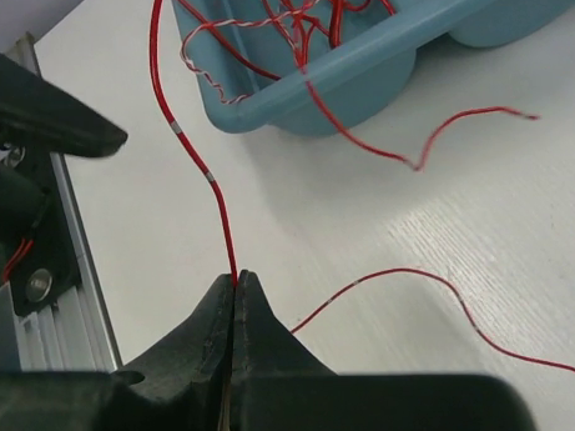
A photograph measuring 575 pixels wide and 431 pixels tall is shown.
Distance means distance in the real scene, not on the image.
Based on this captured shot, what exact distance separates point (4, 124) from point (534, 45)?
0.32 meters

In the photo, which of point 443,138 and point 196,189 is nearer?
point 443,138

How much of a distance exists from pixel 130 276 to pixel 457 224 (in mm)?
242

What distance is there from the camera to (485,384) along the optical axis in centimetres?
3.5

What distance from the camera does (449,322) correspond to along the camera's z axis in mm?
276

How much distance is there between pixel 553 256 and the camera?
0.884 feet

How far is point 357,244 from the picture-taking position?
1.040 feet

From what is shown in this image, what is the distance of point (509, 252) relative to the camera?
278 mm

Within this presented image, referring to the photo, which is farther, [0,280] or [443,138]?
[0,280]

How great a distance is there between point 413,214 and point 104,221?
0.26 metres

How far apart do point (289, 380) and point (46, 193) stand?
1.543 ft

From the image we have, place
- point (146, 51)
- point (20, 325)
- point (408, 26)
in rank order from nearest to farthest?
1. point (408, 26)
2. point (20, 325)
3. point (146, 51)

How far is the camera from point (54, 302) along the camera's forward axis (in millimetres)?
400

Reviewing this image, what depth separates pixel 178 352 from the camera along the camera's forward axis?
0.278 ft

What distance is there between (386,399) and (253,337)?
6.1cm

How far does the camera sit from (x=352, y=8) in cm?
37.8

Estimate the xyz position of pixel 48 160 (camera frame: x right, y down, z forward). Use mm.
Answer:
(-232, -53, 463)

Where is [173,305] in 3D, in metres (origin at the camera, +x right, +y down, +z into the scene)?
(-0.083, 0.065, 0.353)

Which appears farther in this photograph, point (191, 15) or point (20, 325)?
point (20, 325)

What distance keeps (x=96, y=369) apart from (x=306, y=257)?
0.18m

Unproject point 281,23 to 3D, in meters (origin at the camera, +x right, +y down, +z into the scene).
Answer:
(-0.006, -0.158, 0.407)

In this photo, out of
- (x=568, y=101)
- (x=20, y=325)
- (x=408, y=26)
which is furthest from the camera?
(x=20, y=325)

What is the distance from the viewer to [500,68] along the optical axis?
1.065ft
